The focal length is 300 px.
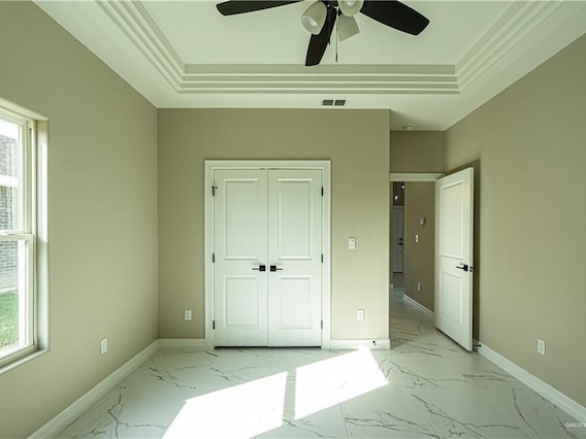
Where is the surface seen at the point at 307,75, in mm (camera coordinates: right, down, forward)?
(145, -1405, 2976)

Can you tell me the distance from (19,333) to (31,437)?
0.62 meters

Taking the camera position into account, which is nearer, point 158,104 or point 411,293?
point 158,104

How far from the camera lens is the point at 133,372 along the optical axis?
2872 mm

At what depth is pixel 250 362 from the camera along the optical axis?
122 inches

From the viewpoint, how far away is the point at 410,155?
4132 mm

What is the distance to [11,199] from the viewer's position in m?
1.88

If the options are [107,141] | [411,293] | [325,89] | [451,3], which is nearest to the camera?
[451,3]

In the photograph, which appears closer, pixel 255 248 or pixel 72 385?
pixel 72 385

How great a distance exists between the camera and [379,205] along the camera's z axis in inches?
134

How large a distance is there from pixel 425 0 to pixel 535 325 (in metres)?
2.68

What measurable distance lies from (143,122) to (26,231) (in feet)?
5.33

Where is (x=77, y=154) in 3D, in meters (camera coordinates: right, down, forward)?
(-1.57, -0.48, 2.23)

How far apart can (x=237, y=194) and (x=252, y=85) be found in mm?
1148

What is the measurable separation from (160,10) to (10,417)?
2739 millimetres

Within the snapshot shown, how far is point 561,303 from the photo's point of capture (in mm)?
2296

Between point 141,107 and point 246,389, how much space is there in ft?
9.40

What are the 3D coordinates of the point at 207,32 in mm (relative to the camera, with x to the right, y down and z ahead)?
(-685, -1505, 2453)

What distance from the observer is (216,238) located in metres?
3.43

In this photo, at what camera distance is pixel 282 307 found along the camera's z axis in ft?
11.3

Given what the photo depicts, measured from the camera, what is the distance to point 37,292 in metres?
1.97

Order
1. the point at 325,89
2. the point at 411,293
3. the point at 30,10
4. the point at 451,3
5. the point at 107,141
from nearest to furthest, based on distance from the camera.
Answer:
the point at 30,10, the point at 451,3, the point at 107,141, the point at 325,89, the point at 411,293

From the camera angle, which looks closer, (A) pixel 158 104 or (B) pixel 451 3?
(B) pixel 451 3
